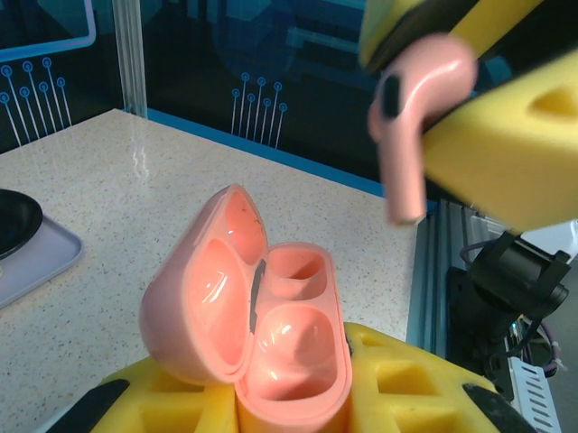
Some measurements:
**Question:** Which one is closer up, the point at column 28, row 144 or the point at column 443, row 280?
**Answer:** The point at column 443, row 280.

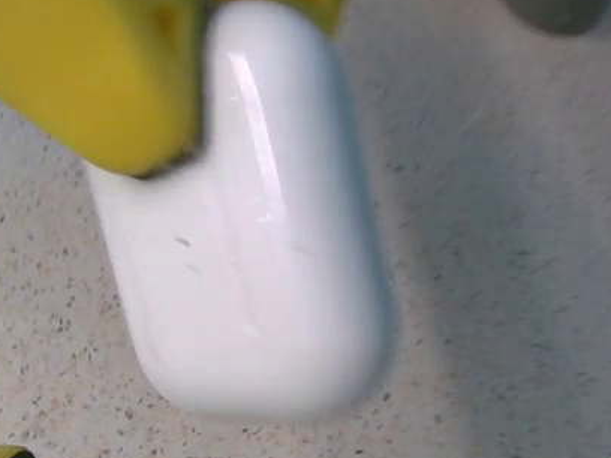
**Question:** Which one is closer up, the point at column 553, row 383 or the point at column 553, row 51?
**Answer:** The point at column 553, row 383.

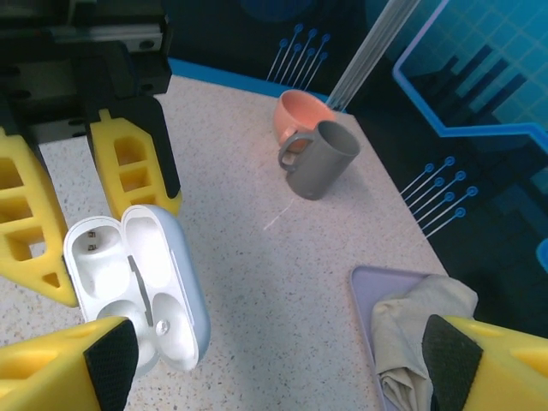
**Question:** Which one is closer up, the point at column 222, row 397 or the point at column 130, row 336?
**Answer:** The point at column 130, row 336.

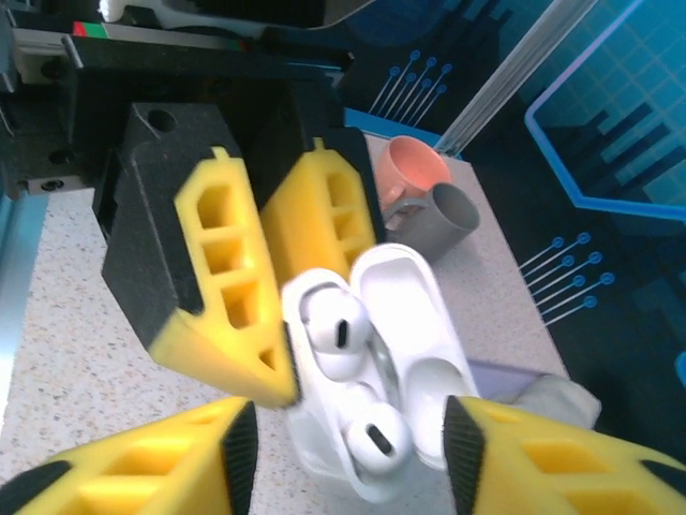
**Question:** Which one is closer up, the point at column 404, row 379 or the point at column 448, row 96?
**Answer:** The point at column 404, row 379.

